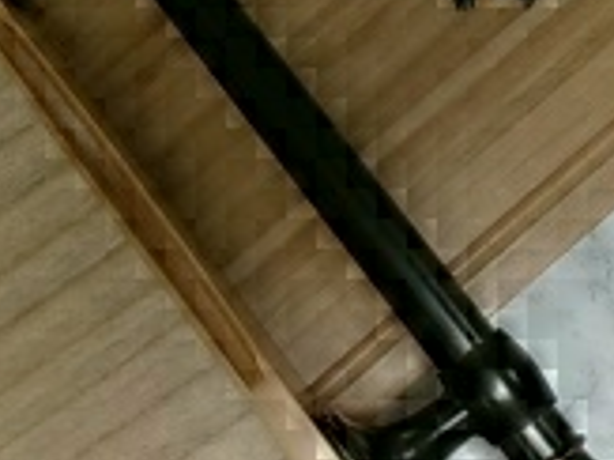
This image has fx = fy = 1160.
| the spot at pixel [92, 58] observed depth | 0.44 m |
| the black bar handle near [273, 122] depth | 0.38 m |
